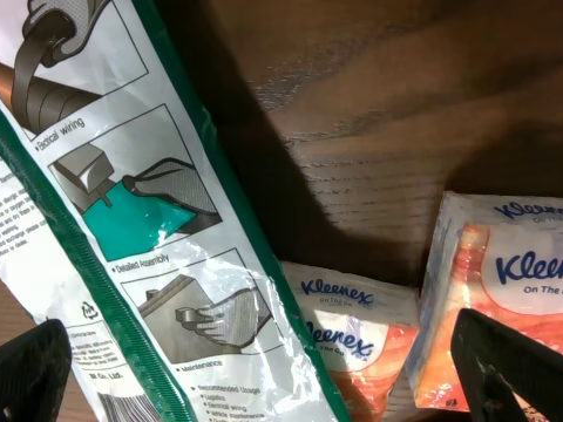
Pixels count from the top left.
Q1. Determine if the end effector, advanced 30 millimetres along its pointing direction, would still be short of the Kleenex packs at [537, 270]. Write 1 for yes and 0 for no.
A1. 0

Q2. Lining up with the Kleenex packs at [537, 270] — what's the left/right and up/down move for the gripper? A rough figure will do. Tell me briefly.
A2. Needs 78 millimetres right and 13 millimetres up to point at the Kleenex packs at [537, 270].

